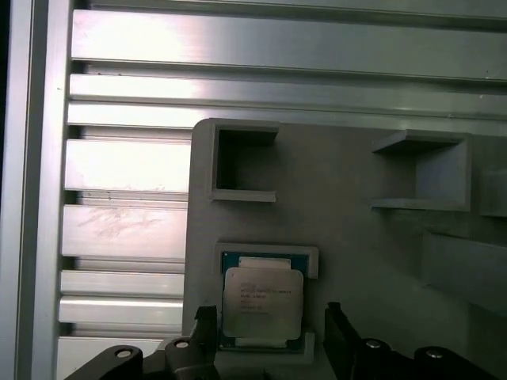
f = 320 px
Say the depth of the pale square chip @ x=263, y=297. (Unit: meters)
Its depth is about 0.169m.
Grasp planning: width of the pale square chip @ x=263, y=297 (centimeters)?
Close to 4.3cm.
